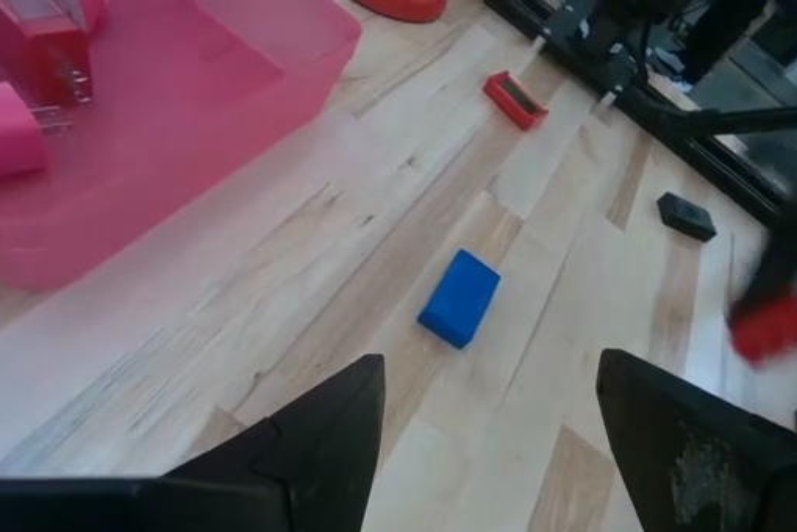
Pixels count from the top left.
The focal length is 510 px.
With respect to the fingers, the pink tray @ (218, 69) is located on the left.
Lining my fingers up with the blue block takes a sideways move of 0.8 cm to the left.
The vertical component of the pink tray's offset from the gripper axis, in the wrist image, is 7.9 cm up.
